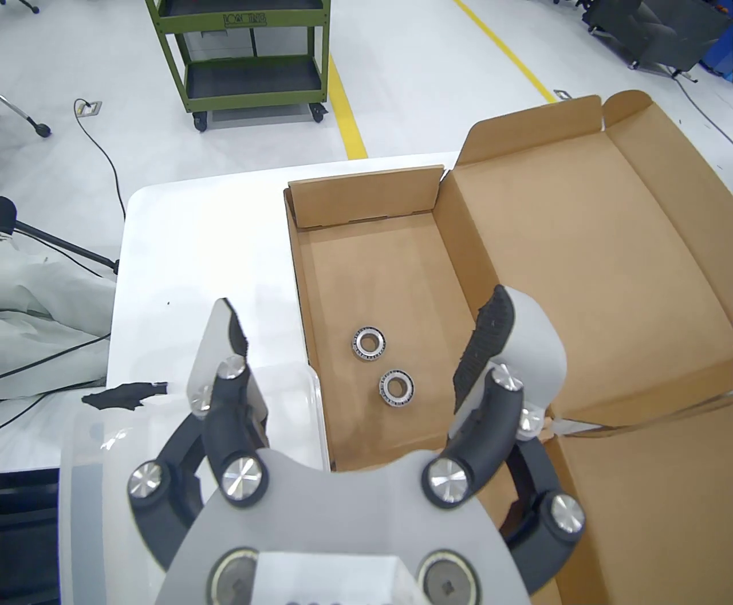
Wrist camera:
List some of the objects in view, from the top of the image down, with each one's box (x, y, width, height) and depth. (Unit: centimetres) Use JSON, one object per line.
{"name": "green utility cart", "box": [145, 0, 185, 132], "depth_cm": 123.6}
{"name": "brown cardboard box", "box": [285, 91, 448, 514], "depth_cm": 29.1}
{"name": "metal roller bearing", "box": [352, 327, 34, 34], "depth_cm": 30.3}
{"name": "clear plastic bin", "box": [58, 364, 271, 241], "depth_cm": 22.3}
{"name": "metal roller bearing", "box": [379, 370, 36, 37], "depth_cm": 28.4}

